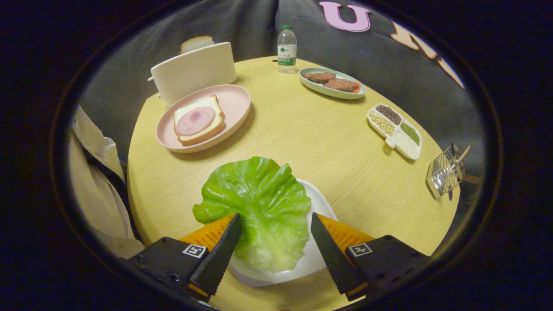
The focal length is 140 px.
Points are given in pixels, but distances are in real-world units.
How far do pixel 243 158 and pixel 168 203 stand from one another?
157 millimetres

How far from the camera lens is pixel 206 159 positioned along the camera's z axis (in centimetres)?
21.5

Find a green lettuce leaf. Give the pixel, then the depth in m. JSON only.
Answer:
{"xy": [259, 203], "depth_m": 0.148}

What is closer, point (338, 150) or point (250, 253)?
point (250, 253)

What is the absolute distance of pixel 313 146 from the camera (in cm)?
23.5

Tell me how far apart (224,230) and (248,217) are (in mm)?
43

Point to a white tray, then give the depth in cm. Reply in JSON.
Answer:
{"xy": [319, 203], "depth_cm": 17.2}

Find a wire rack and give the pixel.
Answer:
[447,170]

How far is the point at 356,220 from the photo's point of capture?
0.167m

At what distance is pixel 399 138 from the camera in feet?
0.749

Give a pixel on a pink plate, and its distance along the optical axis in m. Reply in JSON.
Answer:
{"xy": [235, 106], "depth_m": 0.265}

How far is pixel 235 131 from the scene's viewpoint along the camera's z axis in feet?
0.812

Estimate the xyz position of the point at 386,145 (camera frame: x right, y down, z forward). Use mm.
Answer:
(229, -38, 240)

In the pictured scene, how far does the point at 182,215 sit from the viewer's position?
0.525 ft

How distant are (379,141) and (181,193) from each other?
1.274 feet

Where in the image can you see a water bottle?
(287, 49)

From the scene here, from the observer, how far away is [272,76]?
0.387 metres

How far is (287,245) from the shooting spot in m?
0.127

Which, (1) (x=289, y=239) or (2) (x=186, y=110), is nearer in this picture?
(1) (x=289, y=239)

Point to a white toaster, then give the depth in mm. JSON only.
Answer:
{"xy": [192, 72], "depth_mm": 227}

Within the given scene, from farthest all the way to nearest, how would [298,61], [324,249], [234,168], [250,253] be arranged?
[298,61], [234,168], [250,253], [324,249]

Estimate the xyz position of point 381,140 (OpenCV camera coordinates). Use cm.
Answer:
(21.9, -5.2, 24.7)

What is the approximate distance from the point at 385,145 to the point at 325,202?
20.6cm
